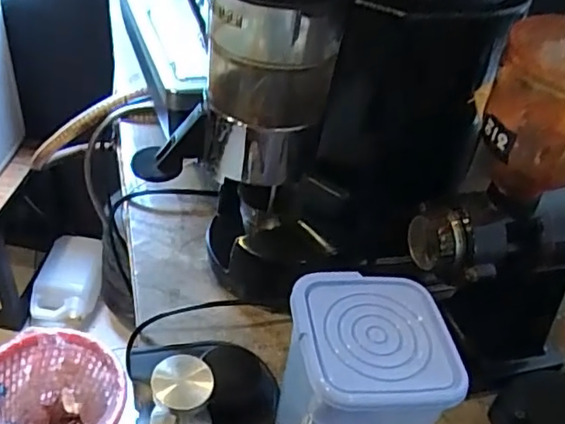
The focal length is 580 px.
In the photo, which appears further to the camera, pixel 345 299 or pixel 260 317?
pixel 260 317

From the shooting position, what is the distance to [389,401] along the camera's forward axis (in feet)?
1.217

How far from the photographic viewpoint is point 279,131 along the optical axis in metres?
0.520

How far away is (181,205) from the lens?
771 mm

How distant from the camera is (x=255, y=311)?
2.126 feet

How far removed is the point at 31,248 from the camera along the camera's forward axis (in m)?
1.920

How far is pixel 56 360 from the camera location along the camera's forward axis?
4.308 ft

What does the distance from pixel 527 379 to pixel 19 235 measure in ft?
5.631

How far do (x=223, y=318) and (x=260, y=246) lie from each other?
9.4 centimetres

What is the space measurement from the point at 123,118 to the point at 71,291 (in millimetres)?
918

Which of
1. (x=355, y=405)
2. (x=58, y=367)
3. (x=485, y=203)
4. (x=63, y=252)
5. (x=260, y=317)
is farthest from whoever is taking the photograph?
(x=63, y=252)

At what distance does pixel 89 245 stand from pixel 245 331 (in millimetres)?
1289

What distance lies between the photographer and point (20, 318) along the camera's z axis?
1654mm

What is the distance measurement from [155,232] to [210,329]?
163 mm

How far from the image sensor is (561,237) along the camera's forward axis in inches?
20.65

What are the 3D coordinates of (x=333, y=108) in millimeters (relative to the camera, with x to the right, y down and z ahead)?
(50, -106, 602)

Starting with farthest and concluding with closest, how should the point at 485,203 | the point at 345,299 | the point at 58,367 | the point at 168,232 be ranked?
1. the point at 58,367
2. the point at 168,232
3. the point at 485,203
4. the point at 345,299

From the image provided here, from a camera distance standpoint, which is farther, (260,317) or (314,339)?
(260,317)

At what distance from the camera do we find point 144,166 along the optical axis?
57.3 centimetres

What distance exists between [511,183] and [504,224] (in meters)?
0.035

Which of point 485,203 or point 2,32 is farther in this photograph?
point 2,32

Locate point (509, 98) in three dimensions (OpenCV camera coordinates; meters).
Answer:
(0.170, -0.086, 0.461)

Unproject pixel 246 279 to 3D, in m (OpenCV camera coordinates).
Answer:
(-0.044, 0.079, 0.677)
